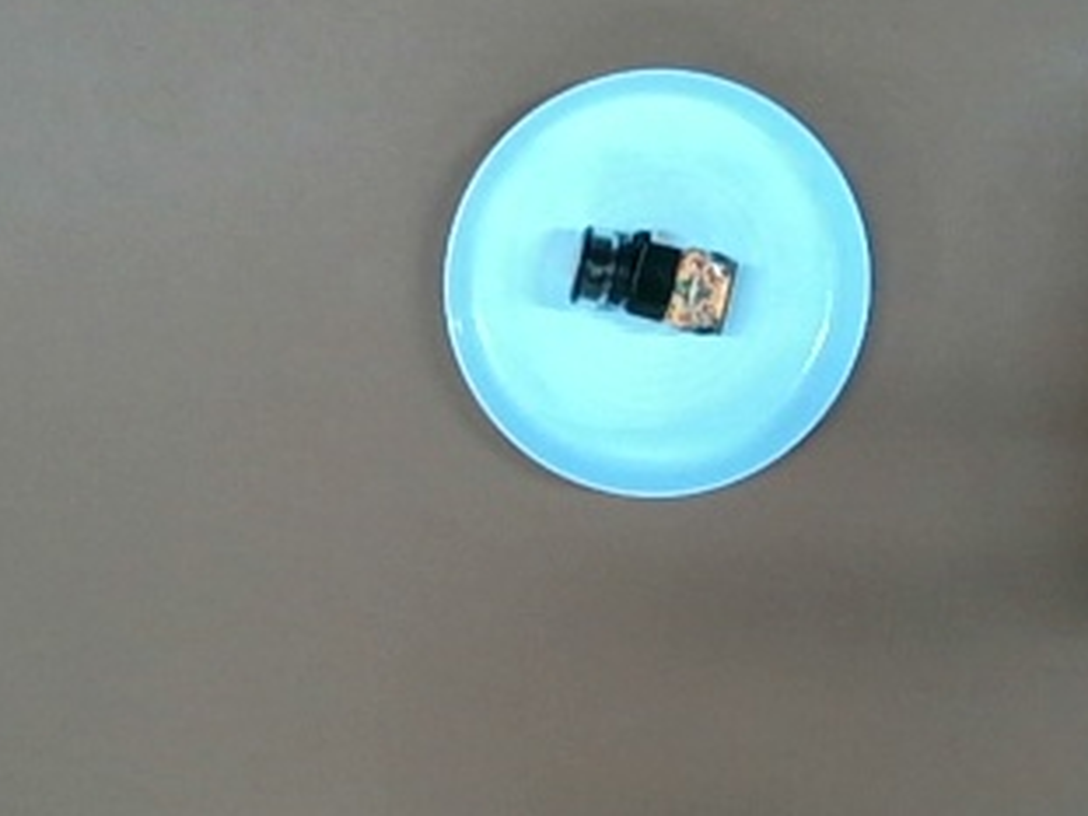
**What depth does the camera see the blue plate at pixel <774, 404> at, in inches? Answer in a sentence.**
From where the picture was taken, the blue plate at pixel <774, 404> is about 24.0 in away.

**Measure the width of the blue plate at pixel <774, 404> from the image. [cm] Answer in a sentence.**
The real width of the blue plate at pixel <774, 404> is roughly 18.7 cm.

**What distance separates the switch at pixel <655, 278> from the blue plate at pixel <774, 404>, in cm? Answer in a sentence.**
The direct distance between the switch at pixel <655, 278> and the blue plate at pixel <774, 404> works out to 8.3 cm.

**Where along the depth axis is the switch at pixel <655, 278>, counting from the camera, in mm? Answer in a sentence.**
Relative to the camera, the switch at pixel <655, 278> sits at a depth of 578 mm.

